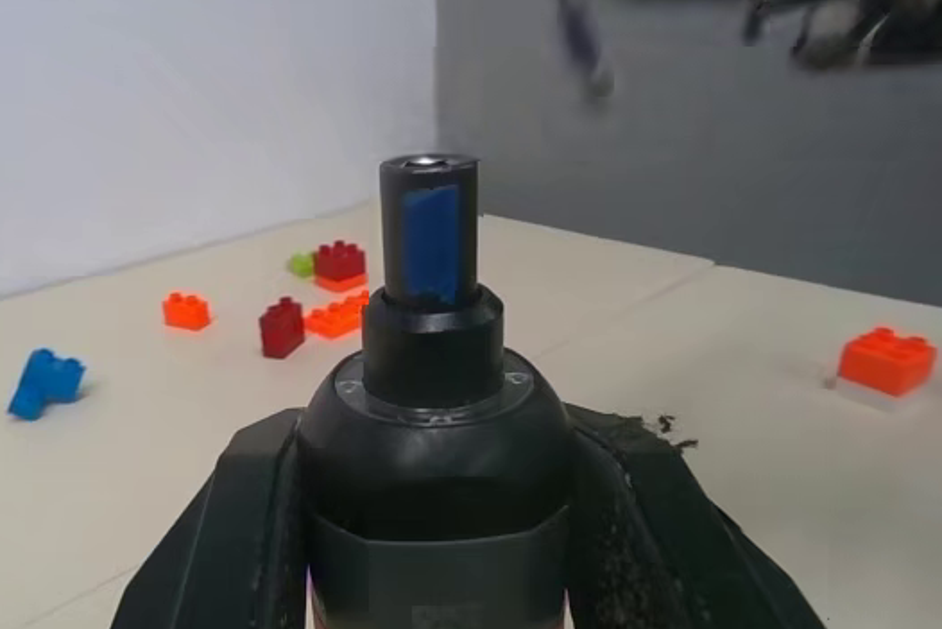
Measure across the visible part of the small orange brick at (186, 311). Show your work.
Actual span ~ 3.7 cm
Endpoints: (162, 309), (209, 314)
Apparent span = sqrt((209 - 162)**2 + (314 - 309)**2) = 47 px
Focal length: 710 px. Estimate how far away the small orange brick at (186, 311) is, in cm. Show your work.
Depth = focal length * actual span / apparent span = 710 * 3.7 / 47 = 55.9 cm
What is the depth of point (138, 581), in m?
0.066
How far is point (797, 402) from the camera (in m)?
0.399
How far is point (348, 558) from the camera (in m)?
0.081
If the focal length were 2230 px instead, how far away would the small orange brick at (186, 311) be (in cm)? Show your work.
Depth = focal length * actual span / apparent span = 2230 * 3.7 / 47 = 175.6 cm
